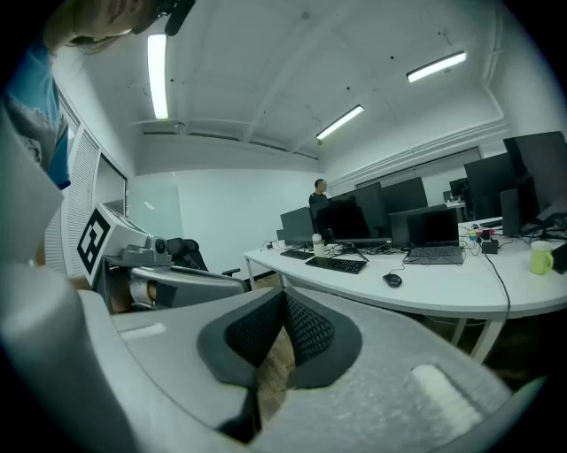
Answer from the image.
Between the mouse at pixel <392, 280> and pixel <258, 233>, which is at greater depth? Pixel <258, 233>.
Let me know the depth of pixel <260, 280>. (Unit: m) Roughly 2.64 meters.
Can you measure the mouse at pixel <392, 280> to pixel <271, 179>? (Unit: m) Roughly 3.16 meters.
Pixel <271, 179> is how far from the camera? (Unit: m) Roughly 3.21 meters.
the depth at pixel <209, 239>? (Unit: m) Roughly 2.28 meters.
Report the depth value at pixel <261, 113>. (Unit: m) Roughly 2.21 meters.
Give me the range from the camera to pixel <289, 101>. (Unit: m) Roughly 2.12 meters.
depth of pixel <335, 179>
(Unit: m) Roughly 3.76 meters.
